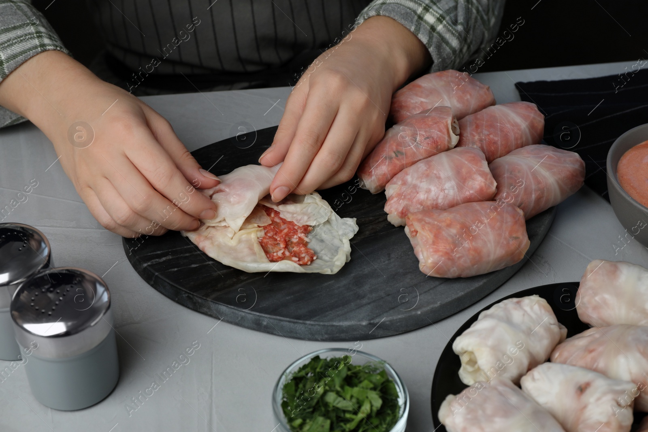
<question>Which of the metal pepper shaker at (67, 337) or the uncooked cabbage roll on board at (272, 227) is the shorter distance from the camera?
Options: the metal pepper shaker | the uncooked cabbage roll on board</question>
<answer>the metal pepper shaker</answer>
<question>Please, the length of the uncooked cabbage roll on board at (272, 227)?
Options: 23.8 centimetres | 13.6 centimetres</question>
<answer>13.6 centimetres</answer>
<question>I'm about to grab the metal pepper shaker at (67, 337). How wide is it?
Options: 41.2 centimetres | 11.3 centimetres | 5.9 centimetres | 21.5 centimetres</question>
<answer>5.9 centimetres</answer>
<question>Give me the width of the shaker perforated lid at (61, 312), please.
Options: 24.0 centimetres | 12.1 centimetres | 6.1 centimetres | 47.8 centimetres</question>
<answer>6.1 centimetres</answer>
